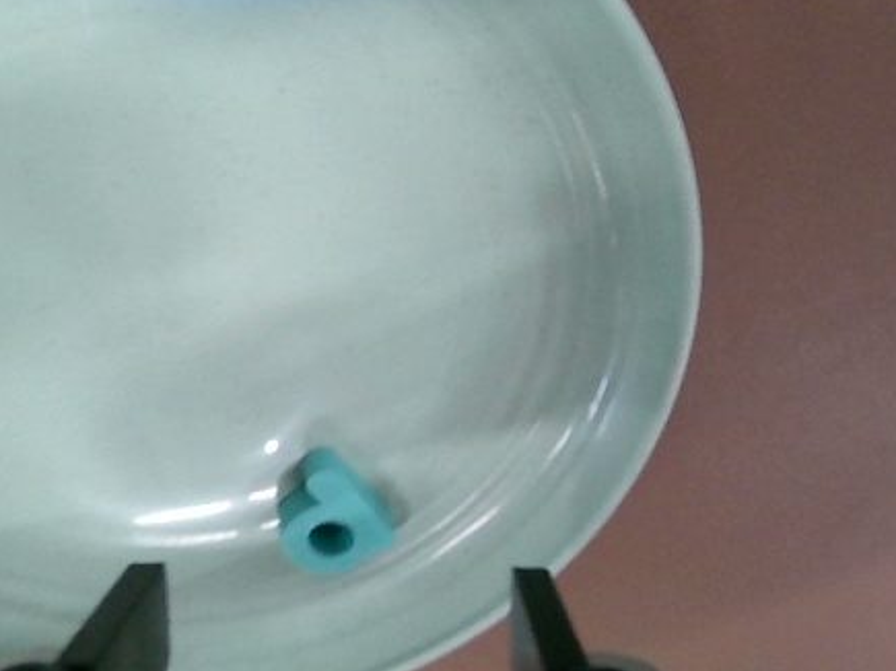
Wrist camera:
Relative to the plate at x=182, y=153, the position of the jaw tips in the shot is lower.
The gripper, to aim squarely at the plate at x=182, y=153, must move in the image up.
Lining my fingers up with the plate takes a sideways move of 27 mm left.
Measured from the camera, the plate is 141 mm away.
